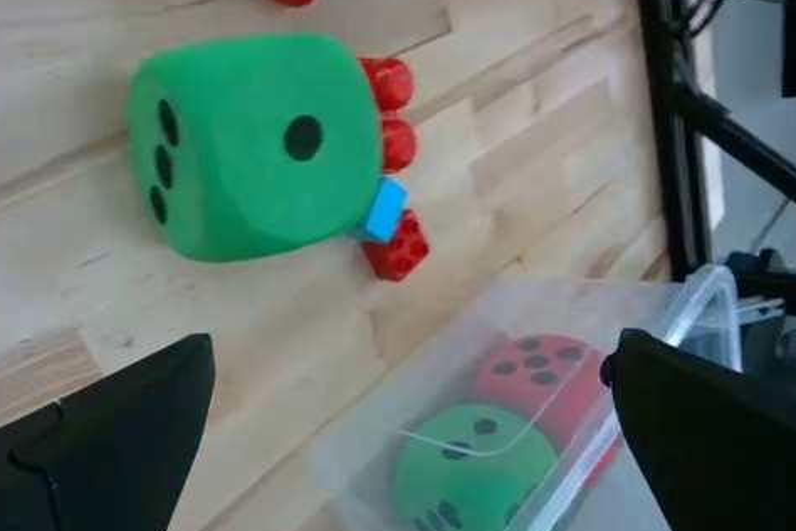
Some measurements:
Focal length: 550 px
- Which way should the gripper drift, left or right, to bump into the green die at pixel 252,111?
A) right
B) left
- B) left
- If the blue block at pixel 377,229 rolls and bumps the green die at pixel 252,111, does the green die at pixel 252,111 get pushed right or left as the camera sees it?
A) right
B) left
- B) left
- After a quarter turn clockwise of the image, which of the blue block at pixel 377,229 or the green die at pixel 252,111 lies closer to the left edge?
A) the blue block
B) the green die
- A) the blue block
